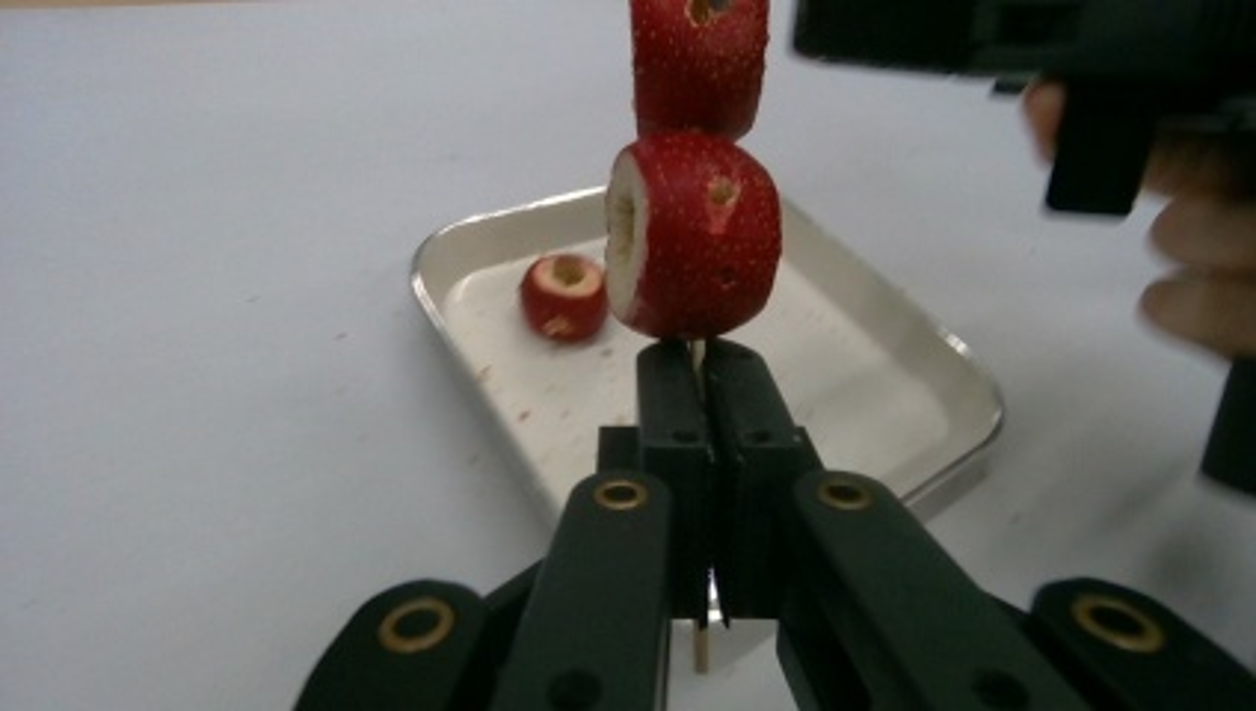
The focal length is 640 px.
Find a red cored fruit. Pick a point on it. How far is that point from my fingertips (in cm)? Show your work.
Where the fingertips would meet: at (686, 392), depth ≈ 11.2 cm
Red cored fruit: at (691, 194), depth ≈ 8.3 cm
Forward = object depth − fingertip depth = 8.3 − 11.2 = -2.9 cm
Right of the fingertips ≈ -0.2 cm
Down from the fingertips ≈ -2.7 cm
Straight-line distance = √(forward² + right² + down²) = √((-2.9)² + (-0.2)² + (-2.7)²) = 4.0 cm
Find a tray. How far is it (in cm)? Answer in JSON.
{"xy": [893, 395], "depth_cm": 21.5}
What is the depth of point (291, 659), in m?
0.134
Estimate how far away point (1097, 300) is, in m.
0.283
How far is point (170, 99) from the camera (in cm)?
26.8
